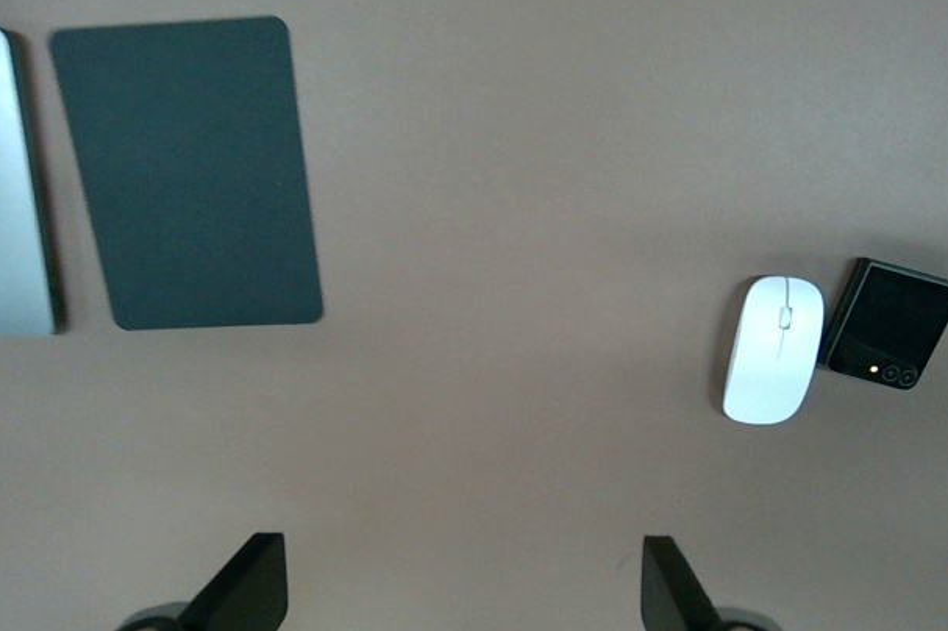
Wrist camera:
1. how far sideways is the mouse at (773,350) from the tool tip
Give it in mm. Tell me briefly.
Best guess: 201 mm right.
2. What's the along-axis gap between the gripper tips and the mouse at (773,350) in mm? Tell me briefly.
Approximately 264 mm.
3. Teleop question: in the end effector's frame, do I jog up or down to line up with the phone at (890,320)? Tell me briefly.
It's up in the gripper's frame.
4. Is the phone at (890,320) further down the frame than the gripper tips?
No.
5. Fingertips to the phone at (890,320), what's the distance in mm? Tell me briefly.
Something like 397 mm.
